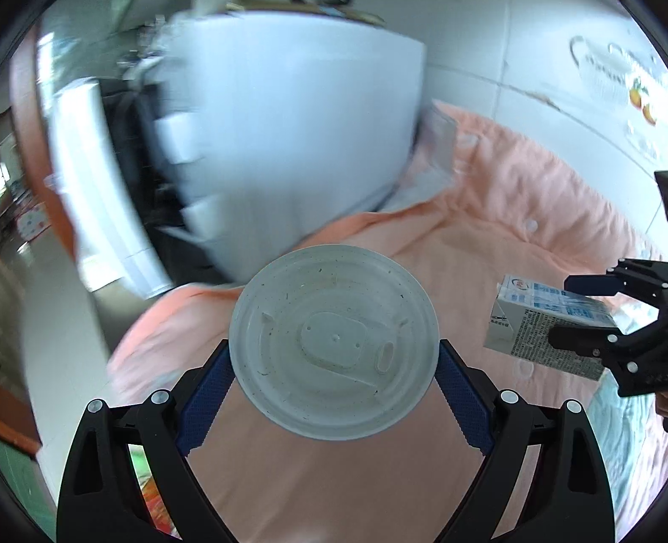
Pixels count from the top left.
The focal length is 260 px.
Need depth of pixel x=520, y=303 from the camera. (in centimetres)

11.6 centimetres

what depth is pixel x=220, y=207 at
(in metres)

0.158 metres

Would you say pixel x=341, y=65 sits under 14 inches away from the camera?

Yes

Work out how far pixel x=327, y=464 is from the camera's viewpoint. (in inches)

5.4 inches

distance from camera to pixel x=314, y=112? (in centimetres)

16.9 centimetres

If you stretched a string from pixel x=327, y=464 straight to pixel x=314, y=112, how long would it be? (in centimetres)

25.0 centimetres

